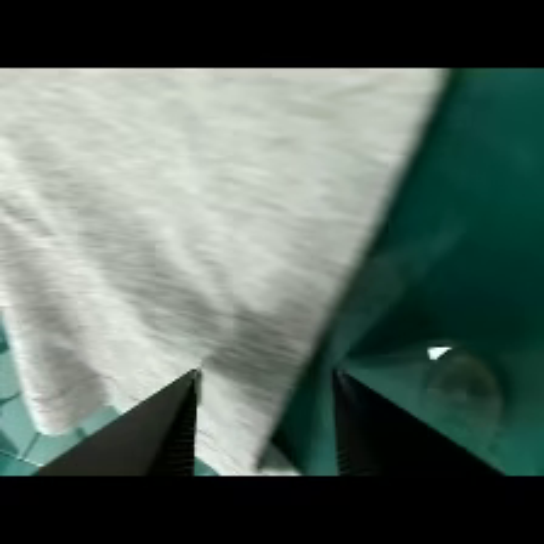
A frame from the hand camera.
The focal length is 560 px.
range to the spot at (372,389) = 15.0 cm.
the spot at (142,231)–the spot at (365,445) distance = 8.4 cm.
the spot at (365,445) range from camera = 14.1 cm.
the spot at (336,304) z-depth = 14.0 cm.
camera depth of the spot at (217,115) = 11.9 cm.
